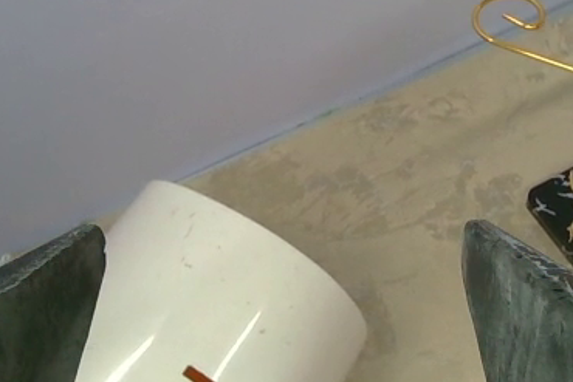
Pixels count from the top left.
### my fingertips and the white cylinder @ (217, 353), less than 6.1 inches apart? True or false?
False

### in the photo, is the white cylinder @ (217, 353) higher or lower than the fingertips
Lower

